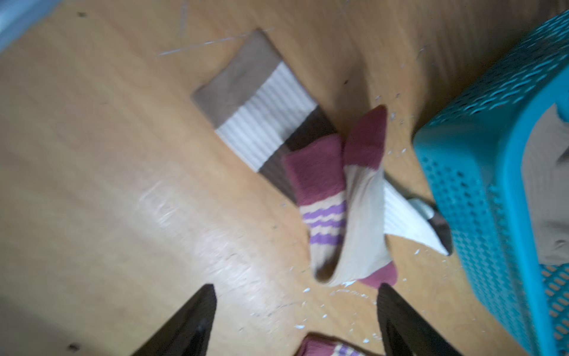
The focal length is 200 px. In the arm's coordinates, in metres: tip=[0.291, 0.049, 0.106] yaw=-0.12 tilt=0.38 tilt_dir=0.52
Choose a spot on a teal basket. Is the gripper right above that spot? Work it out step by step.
Teal basket: at (471, 142)
Going straight down, the gripper lands at: (256, 210)
Gap right in the image ≈ 0.138 m
Gap up in the image ≈ 0.061 m
Image right, in the arm's axes = (cos(yaw), sin(yaw)) = (cos(-0.12), sin(-0.12)) = (0.993, -0.120)
Image up, in the arm's axes = (-sin(yaw), cos(yaw)) = (0.120, 0.993)
Move = gap right × image right + gap up × image up = 0.138 × (0.993, -0.120) + 0.061 × (0.120, 0.993) = (0.144, 0.044) m
Target = tip + move = (0.291, 0.049) + (0.144, 0.044) = (0.435, 0.093) m
Distance to move = √(0.144² + 0.044²) = 0.151 m
Lined up (within 0.02 m)? 0.151 ≥ 0.02, so no
